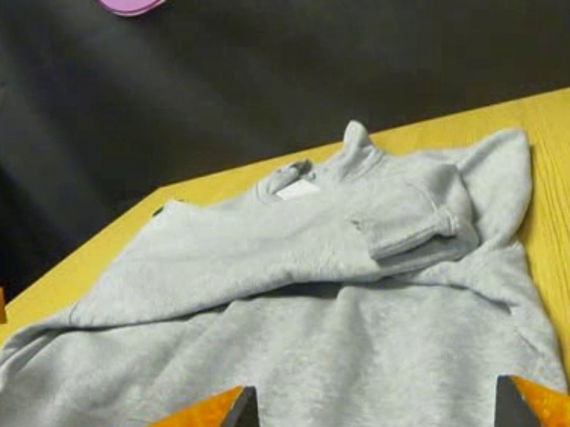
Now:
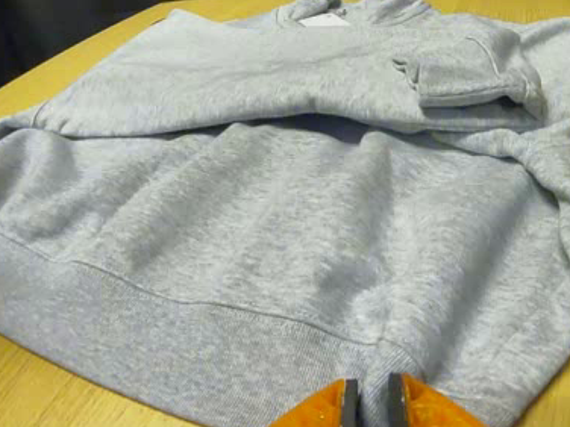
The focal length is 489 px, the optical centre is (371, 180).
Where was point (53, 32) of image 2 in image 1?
[68, 225]
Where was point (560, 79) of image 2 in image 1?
[495, 195]
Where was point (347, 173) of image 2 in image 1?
[326, 332]
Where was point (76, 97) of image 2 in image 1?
[100, 295]
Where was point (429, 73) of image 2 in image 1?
[374, 230]
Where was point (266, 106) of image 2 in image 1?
[254, 284]
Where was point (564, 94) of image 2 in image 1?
[497, 209]
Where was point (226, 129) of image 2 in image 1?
[228, 307]
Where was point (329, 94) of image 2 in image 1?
[301, 266]
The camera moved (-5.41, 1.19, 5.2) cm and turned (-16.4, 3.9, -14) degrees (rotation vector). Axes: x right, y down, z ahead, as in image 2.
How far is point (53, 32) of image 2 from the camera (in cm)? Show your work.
Same point in image 1: (68, 225)
Lens distortion: too large to triangulate
Depth ≈ 82.2 cm
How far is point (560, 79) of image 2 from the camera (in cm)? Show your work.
Same point in image 1: (495, 195)
Lens distortion: too large to triangulate
Depth ≈ 31.7 cm
